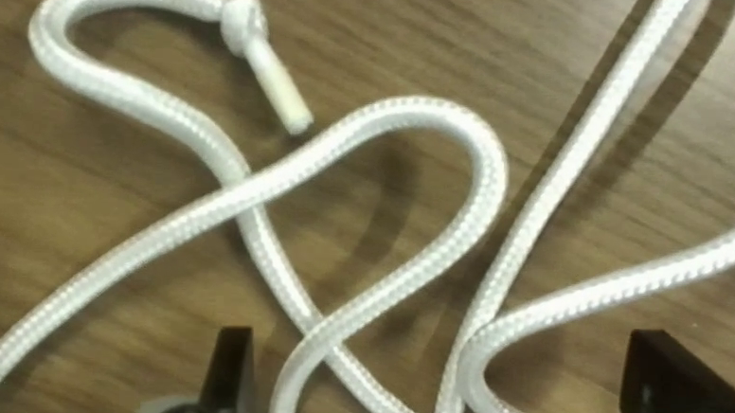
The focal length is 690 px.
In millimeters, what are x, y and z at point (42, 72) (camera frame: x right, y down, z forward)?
(-71, -29, 148)

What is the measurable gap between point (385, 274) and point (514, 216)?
0.111 feet

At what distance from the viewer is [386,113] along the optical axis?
151 mm

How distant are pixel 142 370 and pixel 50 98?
0.067m

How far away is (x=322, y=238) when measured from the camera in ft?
0.540

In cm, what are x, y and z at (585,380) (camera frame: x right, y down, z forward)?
(5.6, 4.5, 18.3)

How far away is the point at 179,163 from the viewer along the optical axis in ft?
0.513

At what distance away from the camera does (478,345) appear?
163mm

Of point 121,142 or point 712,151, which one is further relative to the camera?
point 712,151

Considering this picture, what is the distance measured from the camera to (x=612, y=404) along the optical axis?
0.185m

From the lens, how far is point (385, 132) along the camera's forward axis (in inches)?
6.09

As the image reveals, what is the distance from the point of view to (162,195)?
0.515 ft

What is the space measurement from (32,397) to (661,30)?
0.555ft

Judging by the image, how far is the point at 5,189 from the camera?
0.151 meters

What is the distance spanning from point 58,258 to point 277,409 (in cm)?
6.4

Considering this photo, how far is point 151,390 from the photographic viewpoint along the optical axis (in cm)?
16.5

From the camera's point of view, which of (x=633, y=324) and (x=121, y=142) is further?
(x=633, y=324)

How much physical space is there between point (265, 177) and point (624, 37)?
88mm

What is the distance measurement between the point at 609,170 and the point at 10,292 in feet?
0.474

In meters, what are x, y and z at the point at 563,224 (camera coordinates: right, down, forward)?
(0.047, 0.004, 0.173)
